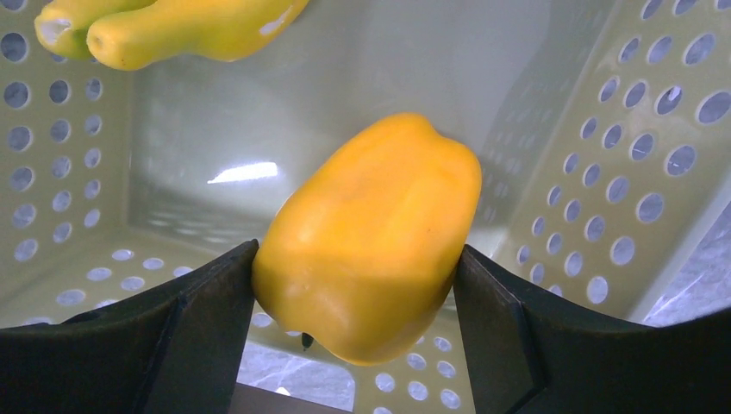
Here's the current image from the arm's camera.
d_depth(pixel <427, 373>, pixel <493, 285>): 7cm
pixel <376, 134> or pixel <505, 94> in front: Pixel <376, 134>
pixel <28, 257> distance to camera: 14cm
camera-to-pixel <25, 273> distance: 14cm
pixel <8, 271> camera distance: 13cm
